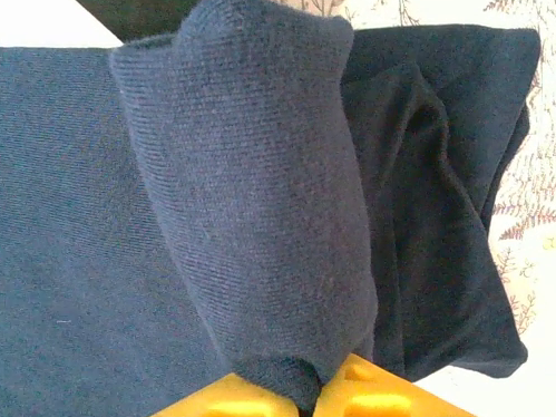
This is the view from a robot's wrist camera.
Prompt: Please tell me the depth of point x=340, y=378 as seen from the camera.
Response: 79 millimetres

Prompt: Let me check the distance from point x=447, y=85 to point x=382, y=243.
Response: 85 millimetres

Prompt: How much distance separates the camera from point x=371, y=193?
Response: 211 millimetres

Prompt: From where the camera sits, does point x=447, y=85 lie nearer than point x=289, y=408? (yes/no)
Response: no

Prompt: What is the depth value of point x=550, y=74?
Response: 213 millimetres

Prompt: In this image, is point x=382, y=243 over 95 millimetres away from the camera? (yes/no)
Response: yes

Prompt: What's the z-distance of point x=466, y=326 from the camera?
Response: 241 millimetres

